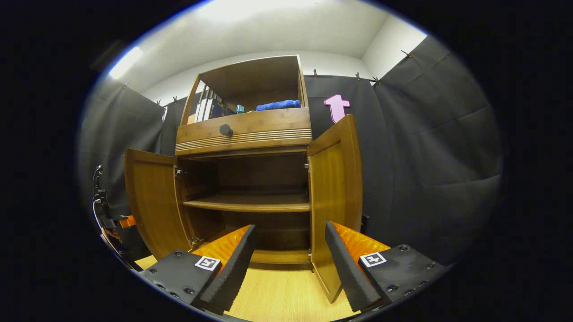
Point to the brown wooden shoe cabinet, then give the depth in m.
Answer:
[250,133], 0.473 m

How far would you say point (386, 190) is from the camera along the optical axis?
2.673 ft

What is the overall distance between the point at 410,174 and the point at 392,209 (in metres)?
0.316

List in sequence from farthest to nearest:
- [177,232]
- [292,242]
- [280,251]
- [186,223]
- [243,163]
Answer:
[243,163]
[292,242]
[280,251]
[186,223]
[177,232]

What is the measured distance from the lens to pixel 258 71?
665 millimetres

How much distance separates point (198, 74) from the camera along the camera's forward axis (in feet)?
1.924

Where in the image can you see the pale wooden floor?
[277, 299]

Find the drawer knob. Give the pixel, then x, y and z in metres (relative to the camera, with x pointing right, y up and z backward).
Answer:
(226,130), at (-0.205, 0.131, -0.442)

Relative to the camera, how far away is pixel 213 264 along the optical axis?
2.36 inches

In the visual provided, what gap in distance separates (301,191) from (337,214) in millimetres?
532

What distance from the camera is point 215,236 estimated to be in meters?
0.644

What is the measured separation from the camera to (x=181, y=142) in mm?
475

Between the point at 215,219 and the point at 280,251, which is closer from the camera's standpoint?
the point at 280,251

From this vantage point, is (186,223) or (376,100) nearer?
(186,223)

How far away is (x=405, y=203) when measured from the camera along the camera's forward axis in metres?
0.710

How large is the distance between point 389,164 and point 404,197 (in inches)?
11.67

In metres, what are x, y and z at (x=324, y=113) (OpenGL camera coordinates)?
(0.262, 0.403, -0.923)

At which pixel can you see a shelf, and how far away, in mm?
[250, 205], 514 mm

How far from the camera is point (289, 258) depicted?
51.4 centimetres

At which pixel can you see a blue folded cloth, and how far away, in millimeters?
(278, 105), 517 millimeters

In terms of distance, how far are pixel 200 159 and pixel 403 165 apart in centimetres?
126.1

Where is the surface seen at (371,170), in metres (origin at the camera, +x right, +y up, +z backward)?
(0.569, -0.047, -0.852)
